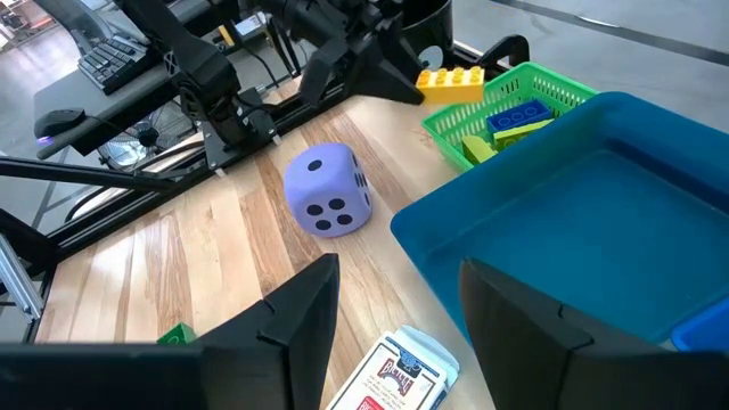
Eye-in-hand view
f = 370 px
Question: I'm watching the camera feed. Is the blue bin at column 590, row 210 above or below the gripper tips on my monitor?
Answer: above

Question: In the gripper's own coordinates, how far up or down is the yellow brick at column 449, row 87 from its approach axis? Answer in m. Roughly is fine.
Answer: 0.04 meters up

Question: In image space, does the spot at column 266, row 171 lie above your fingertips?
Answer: yep

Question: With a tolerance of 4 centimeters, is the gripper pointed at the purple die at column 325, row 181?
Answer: nope

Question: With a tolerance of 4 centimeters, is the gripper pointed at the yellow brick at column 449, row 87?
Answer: nope

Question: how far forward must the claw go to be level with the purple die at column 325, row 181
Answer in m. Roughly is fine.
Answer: about 0.27 meters

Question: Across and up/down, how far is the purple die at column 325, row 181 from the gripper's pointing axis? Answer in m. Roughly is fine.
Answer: 0.05 meters left, 0.05 meters down

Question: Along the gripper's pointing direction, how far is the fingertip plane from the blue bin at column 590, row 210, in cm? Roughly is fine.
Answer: about 23 centimeters

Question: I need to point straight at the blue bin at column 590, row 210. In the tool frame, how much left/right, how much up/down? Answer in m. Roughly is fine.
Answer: 0.20 meters right, 0.07 meters down

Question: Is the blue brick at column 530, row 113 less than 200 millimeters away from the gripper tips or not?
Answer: nope

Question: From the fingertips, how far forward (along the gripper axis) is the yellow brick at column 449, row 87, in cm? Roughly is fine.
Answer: about 27 centimeters

